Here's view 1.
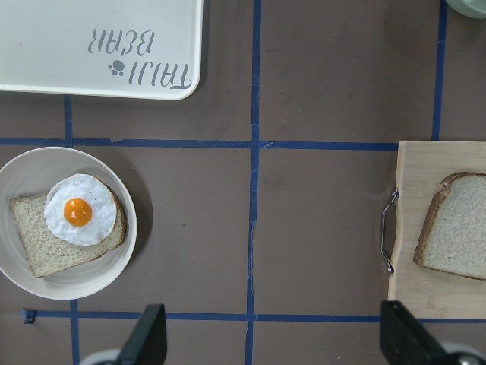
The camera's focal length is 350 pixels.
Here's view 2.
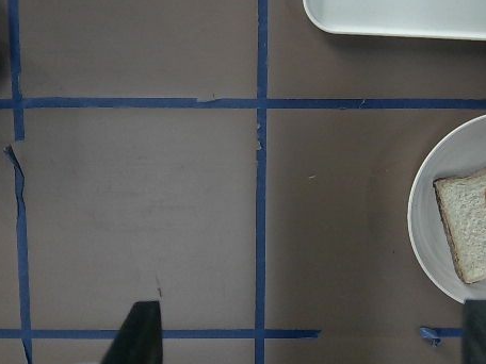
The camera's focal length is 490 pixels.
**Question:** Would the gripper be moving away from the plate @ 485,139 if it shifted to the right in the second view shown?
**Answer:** no

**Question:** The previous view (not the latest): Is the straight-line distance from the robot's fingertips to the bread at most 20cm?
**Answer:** no

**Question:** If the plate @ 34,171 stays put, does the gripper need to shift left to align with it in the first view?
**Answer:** yes

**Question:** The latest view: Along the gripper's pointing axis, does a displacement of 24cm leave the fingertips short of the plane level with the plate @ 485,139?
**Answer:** yes

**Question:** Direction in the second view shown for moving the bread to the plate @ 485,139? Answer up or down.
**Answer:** up

